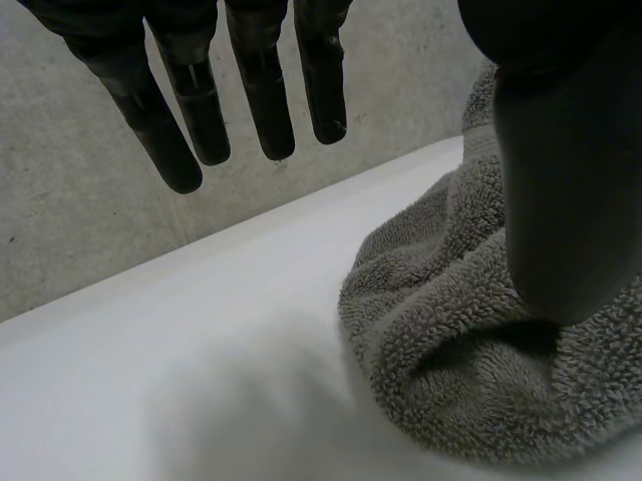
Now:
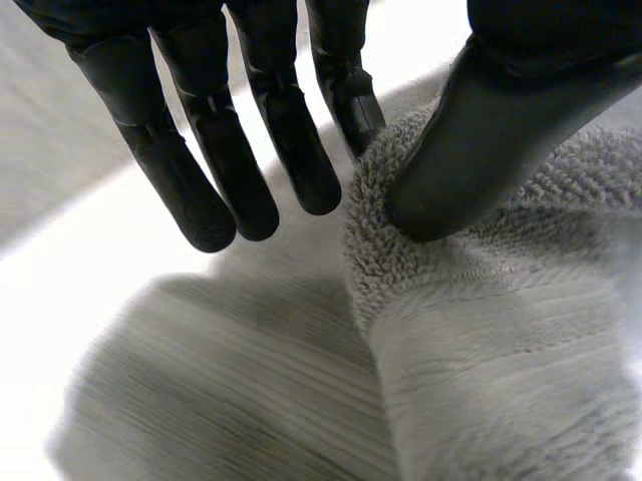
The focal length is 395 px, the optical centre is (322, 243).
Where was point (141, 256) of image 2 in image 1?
[90, 350]
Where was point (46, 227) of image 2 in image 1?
[55, 303]
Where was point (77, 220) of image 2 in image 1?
[79, 302]
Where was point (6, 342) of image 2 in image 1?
out of view
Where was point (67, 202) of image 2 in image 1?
[85, 284]
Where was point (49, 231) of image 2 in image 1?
[54, 308]
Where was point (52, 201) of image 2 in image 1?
[72, 281]
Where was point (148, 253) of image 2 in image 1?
[97, 348]
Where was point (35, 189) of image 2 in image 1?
[60, 268]
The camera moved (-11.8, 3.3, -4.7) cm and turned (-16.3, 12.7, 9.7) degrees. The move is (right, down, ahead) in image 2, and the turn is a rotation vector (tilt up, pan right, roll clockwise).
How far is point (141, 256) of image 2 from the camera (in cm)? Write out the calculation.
Same point in image 1: (90, 350)
Lens distortion: small
With the camera's turn undone = (90, 350) rotated by (16.3, -12.7, -9.7) degrees = (-14, 292)
Parallax in x = -14 - 141 = -155 px
Pixels from centre = -14 - 322 = -336 px
Depth = (focal length * move right - pixels from centre * move ahead) / parallax = (395 * (-11.8) - (-336) * (-4.7)) / (-155) = (-4661 - 1579.2) / (-155) = -6240.2 / (-155) = 40.3 cm
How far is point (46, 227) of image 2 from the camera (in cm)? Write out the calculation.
Same point in image 1: (55, 303)
Lens distortion: small
With the camera's turn undone = (55, 303) rotated by (16.3, -12.7, -9.7) degrees = (-82, 251)
Parallax in x = -82 - 46 = -128 px
Pixels from centre = -82 - 322 = -404 px
Depth = (focal length * move right - pixels from centre * move ahead) / parallax = (395 * (-11.8) - (-404) * (-4.7)) / (-128) = (-4661 - 1898.8) / (-128) = -6559.8 / (-128) = 51.2 cm
